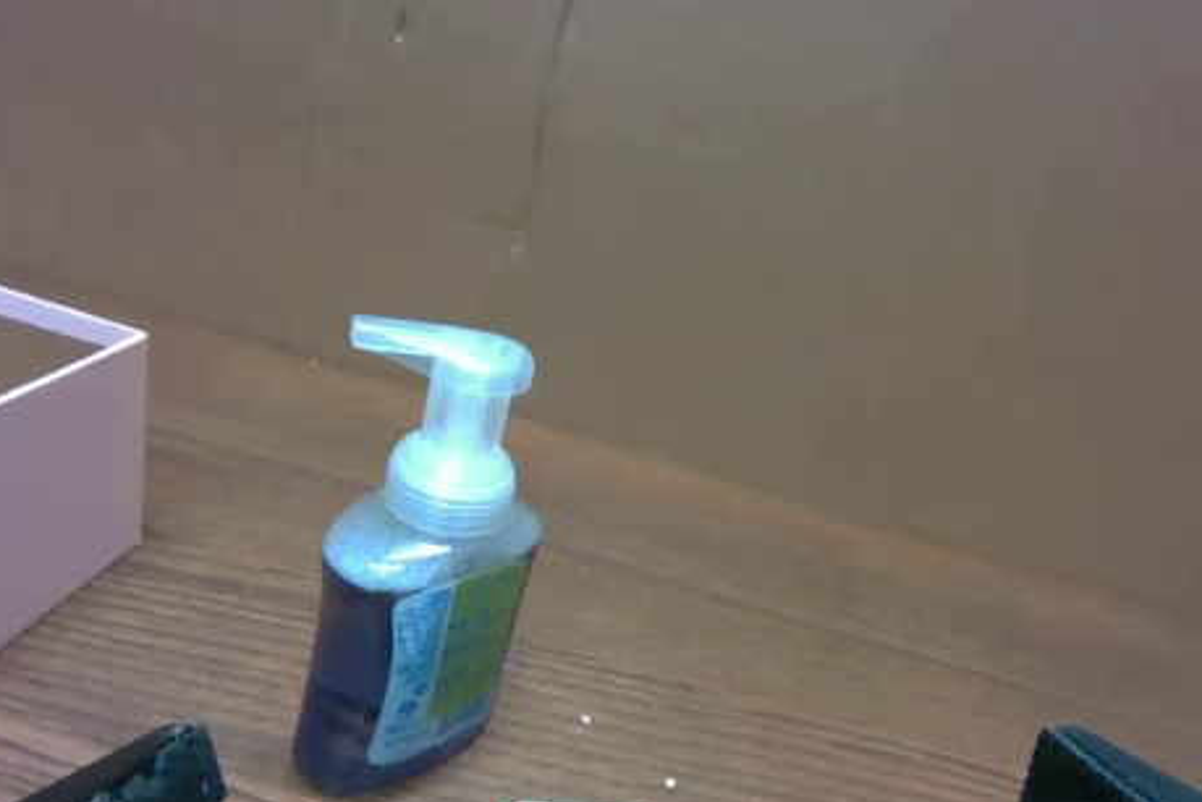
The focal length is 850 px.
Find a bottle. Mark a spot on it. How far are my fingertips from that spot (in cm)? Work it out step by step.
Where the fingertips would meet: pixel (606, 780), depth ~ 9.5 cm
Bottle: pixel (433, 541), depth ~ 27.1 cm
Ahead = object depth - fingertip depth = 27.1 - 9.5 = 17.6 cm
Right of the fingertips ~ -5.5 cm
Down from the fingertips ~ -1.2 cm
Straight-line distance = sqrt(ahead**2 + right**2 + down**2) = sqrt(17.6**2 + (-5.5)**2 + (-1.2)**2) = 18.5 cm
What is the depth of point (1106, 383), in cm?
58.4
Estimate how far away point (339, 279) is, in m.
0.60
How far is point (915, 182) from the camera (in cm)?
54.0
